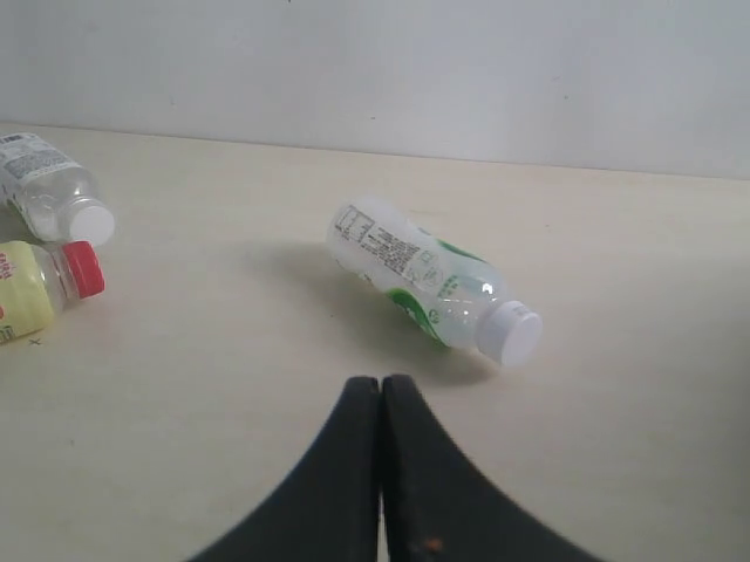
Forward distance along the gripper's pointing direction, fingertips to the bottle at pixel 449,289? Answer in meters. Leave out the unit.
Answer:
0.226
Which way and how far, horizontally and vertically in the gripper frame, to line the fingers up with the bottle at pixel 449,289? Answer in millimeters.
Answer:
right: 48 and down: 68
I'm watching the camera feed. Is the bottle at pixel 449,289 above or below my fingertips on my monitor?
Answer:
above
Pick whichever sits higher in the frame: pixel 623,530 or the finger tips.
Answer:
the finger tips
